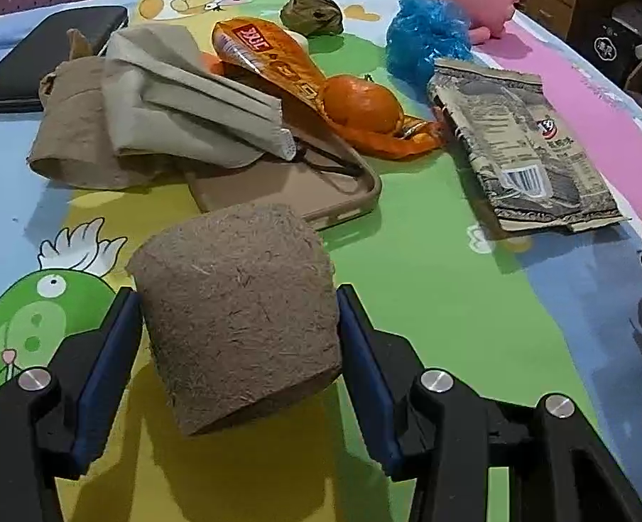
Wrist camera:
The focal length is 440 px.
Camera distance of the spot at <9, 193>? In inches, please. About 6.8 in
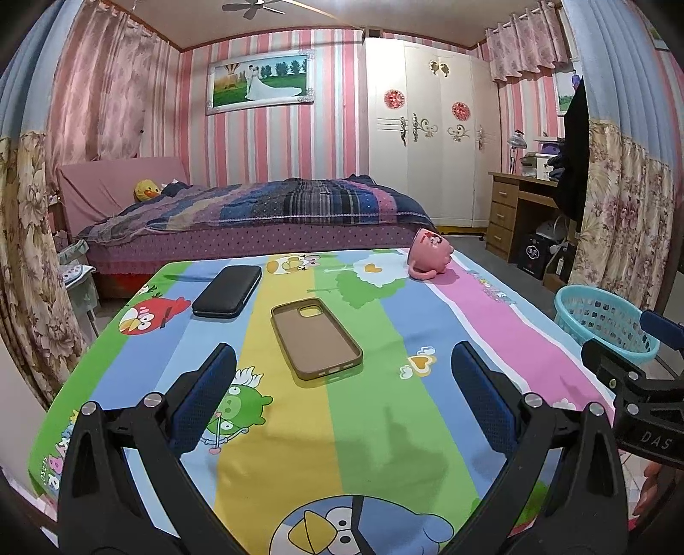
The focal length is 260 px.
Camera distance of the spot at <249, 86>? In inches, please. About 96.9 in
